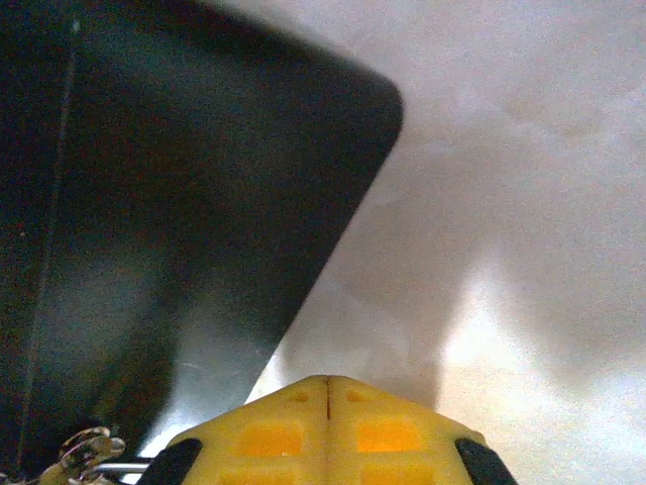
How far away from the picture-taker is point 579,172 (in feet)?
0.23

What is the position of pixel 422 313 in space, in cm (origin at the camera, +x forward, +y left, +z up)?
(9.5, -2.3, -1.7)

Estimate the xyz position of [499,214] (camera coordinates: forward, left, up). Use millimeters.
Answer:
(81, -36, 6)

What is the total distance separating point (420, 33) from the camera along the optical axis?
0.310 feet

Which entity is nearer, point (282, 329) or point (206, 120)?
point (206, 120)

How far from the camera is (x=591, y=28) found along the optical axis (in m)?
0.07

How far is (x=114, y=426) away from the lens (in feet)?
0.34

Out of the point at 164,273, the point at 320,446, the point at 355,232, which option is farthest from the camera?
the point at 355,232

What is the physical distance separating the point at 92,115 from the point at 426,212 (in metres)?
0.07

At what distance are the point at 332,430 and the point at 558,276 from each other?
0.05 metres

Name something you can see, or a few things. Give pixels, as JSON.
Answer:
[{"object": "box", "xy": [151, 202]}]

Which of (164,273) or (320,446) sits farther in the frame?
(164,273)

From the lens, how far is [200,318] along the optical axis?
99 millimetres

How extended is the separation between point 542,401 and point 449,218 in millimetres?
41

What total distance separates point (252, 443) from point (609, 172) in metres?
0.08

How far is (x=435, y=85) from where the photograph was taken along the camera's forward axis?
92 mm

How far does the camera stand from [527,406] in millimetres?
77

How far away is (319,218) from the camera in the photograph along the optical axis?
101 mm
